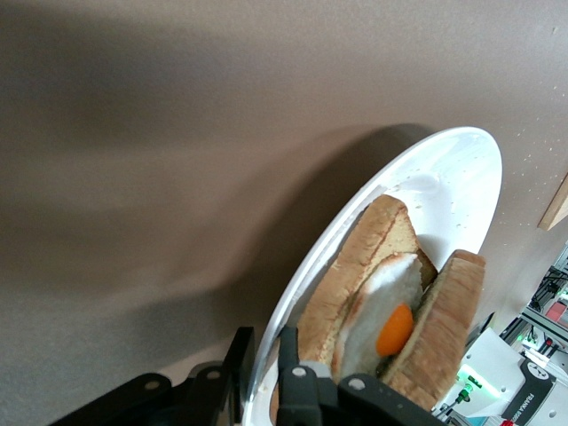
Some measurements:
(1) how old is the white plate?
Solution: can't tell the plate's age from a photo.
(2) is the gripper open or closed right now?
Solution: open, at least partly
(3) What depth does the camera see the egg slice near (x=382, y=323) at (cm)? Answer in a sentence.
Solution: It's about 18.8 centimeters away.
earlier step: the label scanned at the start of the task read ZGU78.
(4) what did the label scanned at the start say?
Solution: the label said ZGU78.
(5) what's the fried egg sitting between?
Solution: pieces of bread
